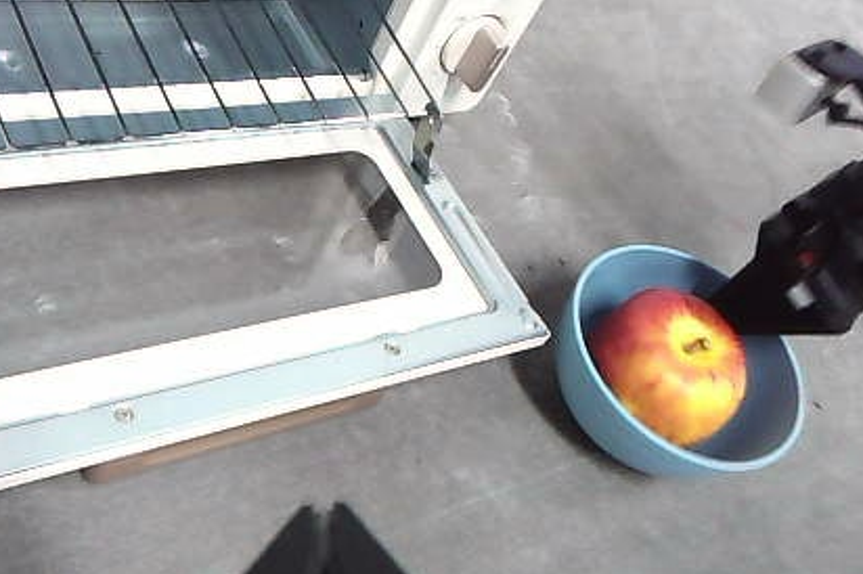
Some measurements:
Prompt: Compute the depth of the apple in camera coordinates.
Response: 439 millimetres

Prompt: I need the distance between the fingertips and the blue bowl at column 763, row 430.
Response: 395 millimetres

Prompt: Does the TCP fall short of the cream-white Toshiba toaster oven after 200 millimetres along its heading?
Response: yes

Prompt: How big is the sideways gap from the hand to the apple, and which way?
Response: 158 millimetres to the right

Prompt: Does the cream-white Toshiba toaster oven lie on the left-hand or right-hand side of the gripper?
Response: left

